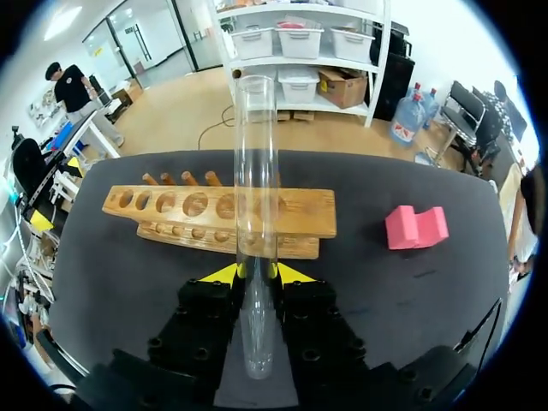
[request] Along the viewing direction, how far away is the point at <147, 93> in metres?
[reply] ~2.58 m.
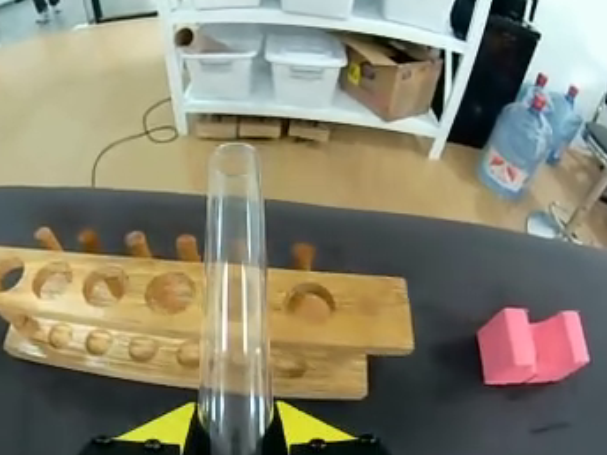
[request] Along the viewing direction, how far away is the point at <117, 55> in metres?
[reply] ~2.17 m.
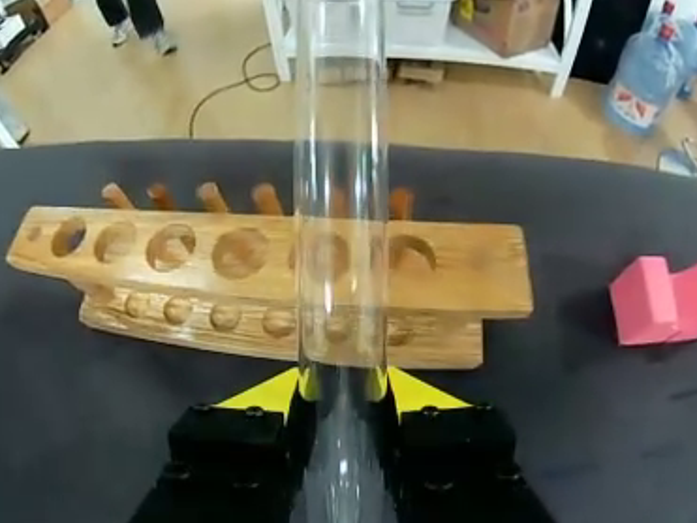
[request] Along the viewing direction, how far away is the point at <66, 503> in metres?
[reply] ~0.16 m.
